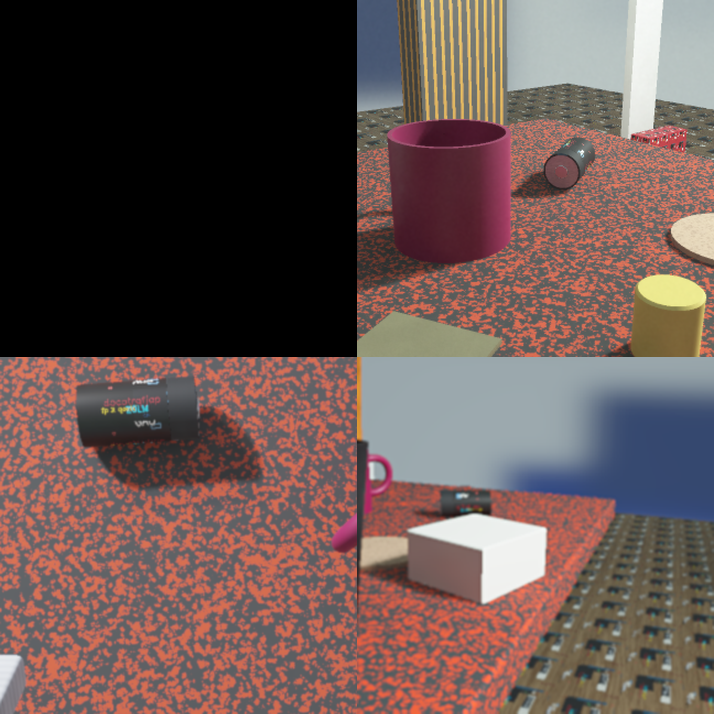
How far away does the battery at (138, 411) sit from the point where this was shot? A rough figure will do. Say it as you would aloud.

Thirty-five centimetres

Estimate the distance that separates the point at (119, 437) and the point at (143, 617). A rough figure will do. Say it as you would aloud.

Nine centimetres

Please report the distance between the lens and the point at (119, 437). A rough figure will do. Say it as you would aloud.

Thirty-six centimetres

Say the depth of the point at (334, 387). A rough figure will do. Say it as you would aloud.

Thirty-eight centimetres

